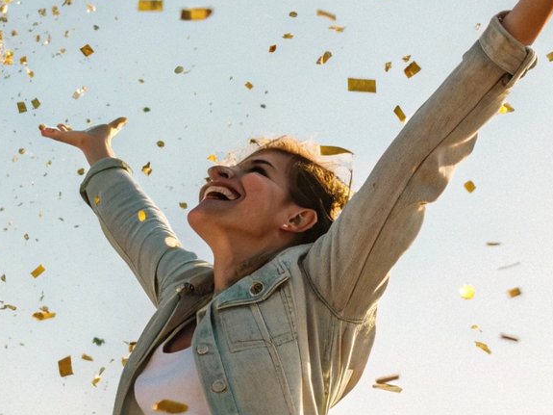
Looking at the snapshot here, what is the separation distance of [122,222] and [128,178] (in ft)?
0.98

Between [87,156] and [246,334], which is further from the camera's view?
[87,156]

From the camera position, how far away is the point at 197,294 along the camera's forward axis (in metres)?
3.96

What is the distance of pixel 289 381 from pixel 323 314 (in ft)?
0.89

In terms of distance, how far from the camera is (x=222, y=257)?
398 centimetres

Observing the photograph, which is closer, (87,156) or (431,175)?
(431,175)

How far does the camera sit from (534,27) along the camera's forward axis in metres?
3.12

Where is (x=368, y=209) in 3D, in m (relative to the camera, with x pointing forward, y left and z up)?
(3.15, -0.28, -0.01)

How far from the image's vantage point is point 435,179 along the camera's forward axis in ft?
10.5

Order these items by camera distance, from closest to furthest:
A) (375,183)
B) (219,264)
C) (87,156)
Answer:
1. (375,183)
2. (219,264)
3. (87,156)

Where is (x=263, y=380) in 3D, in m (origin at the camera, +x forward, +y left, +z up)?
(3.31, 0.04, -0.59)

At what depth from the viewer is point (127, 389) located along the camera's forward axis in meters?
3.76

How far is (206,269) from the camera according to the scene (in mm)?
4238

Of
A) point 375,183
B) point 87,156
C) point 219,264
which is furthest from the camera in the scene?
point 87,156

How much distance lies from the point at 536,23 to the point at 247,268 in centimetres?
139

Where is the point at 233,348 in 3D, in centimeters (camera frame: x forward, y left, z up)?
(341, 15, -49)

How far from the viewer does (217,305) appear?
3587mm

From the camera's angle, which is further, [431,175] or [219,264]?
[219,264]

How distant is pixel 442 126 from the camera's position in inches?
124

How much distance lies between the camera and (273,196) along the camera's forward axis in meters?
4.05

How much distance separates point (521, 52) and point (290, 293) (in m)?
1.07

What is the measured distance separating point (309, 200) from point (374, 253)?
94 cm

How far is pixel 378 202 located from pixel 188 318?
1.10 m
